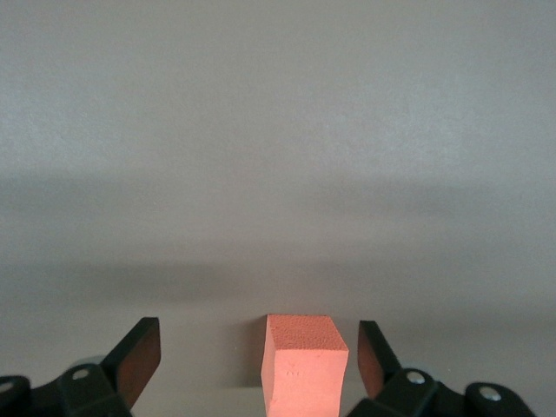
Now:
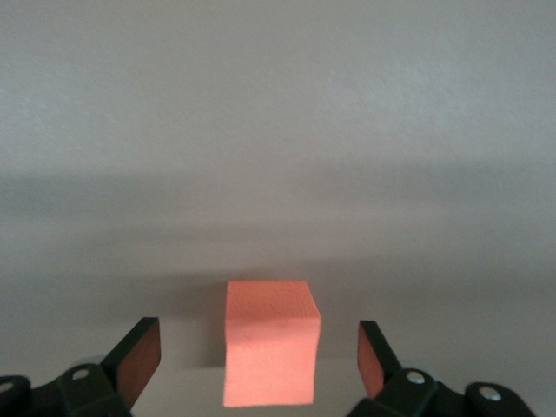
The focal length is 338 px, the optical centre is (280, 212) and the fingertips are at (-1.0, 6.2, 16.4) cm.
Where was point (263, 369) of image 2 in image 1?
[301, 391]
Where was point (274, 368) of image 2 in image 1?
[309, 390]
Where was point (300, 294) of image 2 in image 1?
[328, 328]
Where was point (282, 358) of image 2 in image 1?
[317, 382]
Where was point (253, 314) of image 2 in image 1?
[294, 346]
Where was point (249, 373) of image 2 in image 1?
[290, 394]
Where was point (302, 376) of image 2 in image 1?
[331, 397]
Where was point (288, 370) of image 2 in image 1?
[321, 392]
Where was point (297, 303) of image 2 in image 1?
[328, 337]
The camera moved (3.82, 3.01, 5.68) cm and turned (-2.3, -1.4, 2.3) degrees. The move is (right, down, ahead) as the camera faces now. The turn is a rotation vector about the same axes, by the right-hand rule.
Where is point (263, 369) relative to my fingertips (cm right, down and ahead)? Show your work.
Match in image 1: (301, 391)
Lens distortion: small
With the camera's turn undone = (301, 391) rotated by (2.3, 1.4, -2.3) degrees = (316, 373)
Shift in x = 316 - 263 = 53 px
Pixels from centre = 316 - 280 = 36 px
Depth = (focal length * move right - pixels from centre * move ahead) / shift = (338 * 3.82 - 36 * 5.68) / 53 = (1291.16 - 204.48) / 53 = 1086.68 / 53 = 20.5 cm
Right of the camera = (x - centre x) * depth / focal length = (263 - 280) * 20.5 / 338 = -1.0 cm
Down from the camera = (y - centre y) * depth / focal length = (369 - 212) * 20.5 / 338 = 9.5 cm
From the fingertips = (right, down, depth) - fingertips = (-1.0, 9.5, 20.5) - (-1.0, 6.2, 16.4) = (0.0, 3.3, 4.1) cm
If I closed now, would that point be between the fingertips? no
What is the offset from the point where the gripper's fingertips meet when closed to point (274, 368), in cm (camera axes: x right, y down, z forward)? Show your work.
Match in image 1: (309, 390)
Lens distortion: small
With the camera's turn undone = (309, 390) rotated by (2.3, 1.4, -2.3) degrees = (323, 372)
Shift in x = 323 - 274 = 49 px
Pixels from centre = 323 - 280 = 43 px
Depth = (focal length * move right - pixels from centre * move ahead) / shift = (338 * 3.82 - 43 * 5.68) / 49 = (1291.16 - 244.24) / 49 = 1046.92 / 49 = 21.4 cm
Right of the camera = (x - centre x) * depth / focal length = (274 - 280) * 21.4 / 338 = -0.4 cm
Down from the camera = (y - centre y) * depth / focal length = (368 - 212) * 21.4 / 338 = 9.9 cm
From the fingertips = (right, down, depth) - fingertips = (-0.4, 9.9, 21.4) - (-1.0, 6.2, 16.4) = (0.6, 3.7, 5.0) cm
If I closed now, would that point be between the fingertips? no
